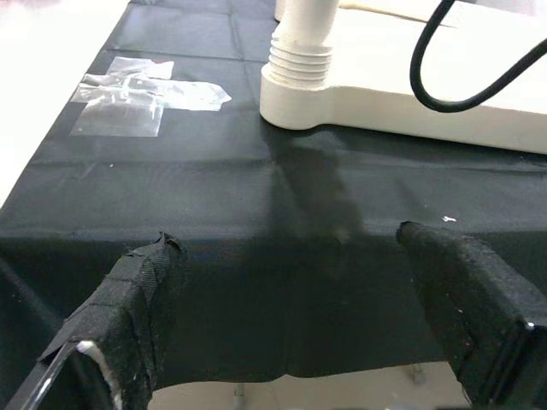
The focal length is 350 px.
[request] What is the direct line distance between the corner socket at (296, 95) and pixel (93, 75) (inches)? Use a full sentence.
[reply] The distance from the corner socket at (296, 95) to pixel (93, 75) is 7.6 inches.
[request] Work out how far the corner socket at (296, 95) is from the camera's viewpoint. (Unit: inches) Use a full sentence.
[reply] The camera is separated from the corner socket at (296, 95) by 10.6 inches.
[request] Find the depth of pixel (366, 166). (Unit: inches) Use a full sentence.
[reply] The distance between the lens and pixel (366, 166) is 10.3 inches.
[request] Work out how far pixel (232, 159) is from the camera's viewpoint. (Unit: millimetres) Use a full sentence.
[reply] In camera coordinates, pixel (232, 159) has a depth of 244 millimetres.
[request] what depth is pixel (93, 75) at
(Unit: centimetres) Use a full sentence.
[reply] The camera sees pixel (93, 75) at a depth of 31.8 centimetres.
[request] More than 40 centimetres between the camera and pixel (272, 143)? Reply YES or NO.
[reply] NO
